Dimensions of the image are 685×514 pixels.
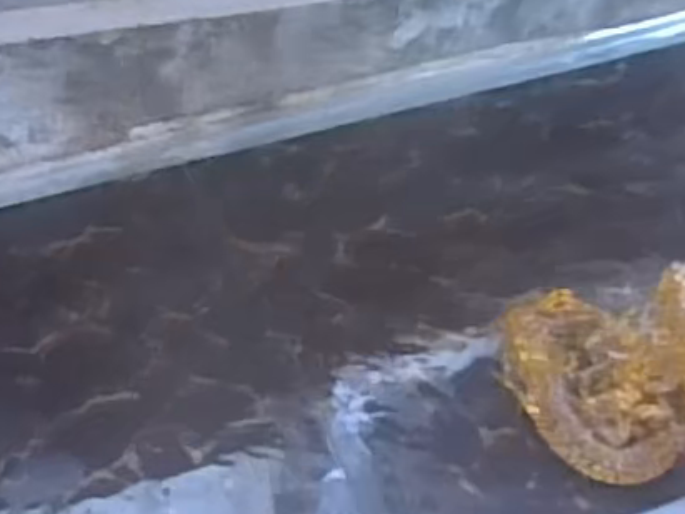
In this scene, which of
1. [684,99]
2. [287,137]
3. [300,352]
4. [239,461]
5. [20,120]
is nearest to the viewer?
[239,461]

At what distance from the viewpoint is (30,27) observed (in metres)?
0.610

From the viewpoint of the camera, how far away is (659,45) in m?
0.871

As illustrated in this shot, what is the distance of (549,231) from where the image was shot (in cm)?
70.5

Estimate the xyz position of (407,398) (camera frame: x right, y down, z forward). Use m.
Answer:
(0.034, 0.077, 0.590)

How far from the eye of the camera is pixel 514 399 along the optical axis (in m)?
0.580

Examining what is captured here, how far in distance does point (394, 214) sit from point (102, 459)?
0.859ft

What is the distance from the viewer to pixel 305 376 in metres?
0.593

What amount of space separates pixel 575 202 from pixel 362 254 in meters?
0.157

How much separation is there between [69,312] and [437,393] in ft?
0.707

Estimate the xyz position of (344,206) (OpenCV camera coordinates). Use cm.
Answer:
(0.0, -3.4, 70.3)

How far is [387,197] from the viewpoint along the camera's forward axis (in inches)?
27.99

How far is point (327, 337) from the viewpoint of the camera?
2.017 feet

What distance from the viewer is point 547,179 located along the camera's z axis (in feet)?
2.441

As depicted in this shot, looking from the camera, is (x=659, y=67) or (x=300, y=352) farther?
(x=659, y=67)

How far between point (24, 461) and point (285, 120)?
0.338 meters

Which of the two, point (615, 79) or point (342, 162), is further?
point (615, 79)

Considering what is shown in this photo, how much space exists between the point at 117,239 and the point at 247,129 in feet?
0.483

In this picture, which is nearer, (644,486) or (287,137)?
(644,486)

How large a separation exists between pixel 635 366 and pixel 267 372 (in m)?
0.192

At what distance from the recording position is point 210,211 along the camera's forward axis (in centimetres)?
68.8

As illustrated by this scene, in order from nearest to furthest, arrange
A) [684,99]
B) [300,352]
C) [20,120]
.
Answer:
1. [300,352]
2. [20,120]
3. [684,99]

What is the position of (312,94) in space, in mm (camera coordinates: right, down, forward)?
(-23, -120, 774)
